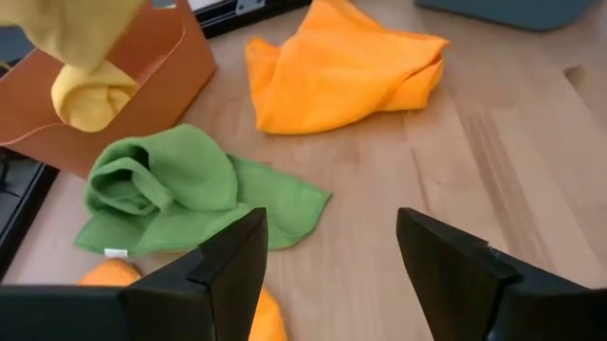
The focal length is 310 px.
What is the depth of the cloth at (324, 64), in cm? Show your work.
True size: about 22.5 cm
Endpoints: (249, 78), (447, 43)
Size in the image = sqrt((447 - 249)^2 + (78 - 43)^2) = 201 px
Distance = focal length * true size / size in the image = 310 * 22.5 / 201 = 34.7 cm
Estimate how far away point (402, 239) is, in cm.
10.2
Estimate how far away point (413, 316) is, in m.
0.209
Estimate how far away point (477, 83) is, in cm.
29.3
